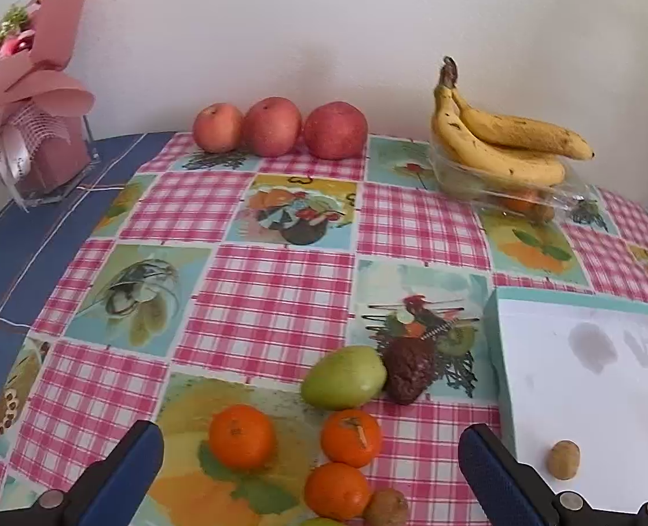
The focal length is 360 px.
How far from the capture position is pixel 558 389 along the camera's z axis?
0.705ft

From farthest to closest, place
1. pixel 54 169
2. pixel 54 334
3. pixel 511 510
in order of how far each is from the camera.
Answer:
1. pixel 54 169
2. pixel 54 334
3. pixel 511 510

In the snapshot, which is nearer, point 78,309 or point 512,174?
point 78,309

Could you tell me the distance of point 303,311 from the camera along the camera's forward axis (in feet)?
0.884

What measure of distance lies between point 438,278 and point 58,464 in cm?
33.6

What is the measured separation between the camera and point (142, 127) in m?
0.518

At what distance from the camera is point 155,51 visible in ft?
1.399

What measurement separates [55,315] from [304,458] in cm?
26.3

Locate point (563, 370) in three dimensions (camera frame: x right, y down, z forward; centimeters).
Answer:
(19.2, 7.6, 22.5)

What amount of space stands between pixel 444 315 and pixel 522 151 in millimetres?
236

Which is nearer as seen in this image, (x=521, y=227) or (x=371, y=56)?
(x=521, y=227)

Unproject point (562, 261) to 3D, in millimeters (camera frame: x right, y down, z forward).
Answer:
(245, -12, 308)

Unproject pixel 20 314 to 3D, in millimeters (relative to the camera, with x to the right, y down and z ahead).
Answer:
(-310, 38, 264)

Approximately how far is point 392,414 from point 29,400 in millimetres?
291

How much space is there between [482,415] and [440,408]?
0.102 feet

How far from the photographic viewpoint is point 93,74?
0.448 metres

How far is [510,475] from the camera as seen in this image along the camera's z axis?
0.069m

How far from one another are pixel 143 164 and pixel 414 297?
394 millimetres

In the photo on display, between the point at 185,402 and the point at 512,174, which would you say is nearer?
the point at 185,402

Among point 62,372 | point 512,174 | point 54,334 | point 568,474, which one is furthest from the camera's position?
point 512,174

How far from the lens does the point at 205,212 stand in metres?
0.350

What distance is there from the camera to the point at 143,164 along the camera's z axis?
0.443 metres

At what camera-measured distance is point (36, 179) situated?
36.9 centimetres
